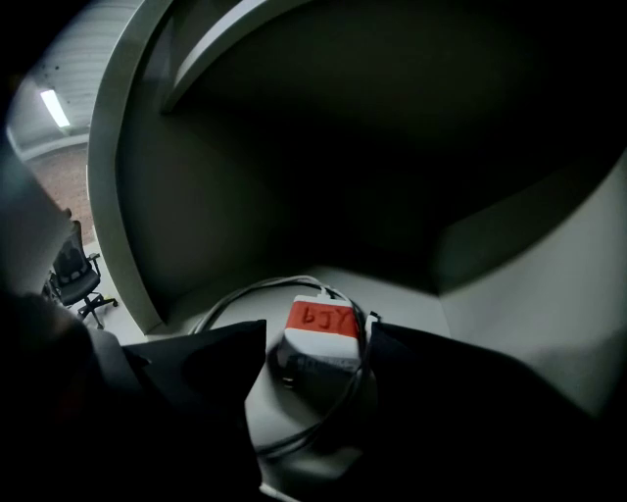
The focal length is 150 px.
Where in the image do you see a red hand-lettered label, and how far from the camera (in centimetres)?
(x=320, y=321), 9.2 centimeters
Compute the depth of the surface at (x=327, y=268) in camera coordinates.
Approximately 24.1 centimeters
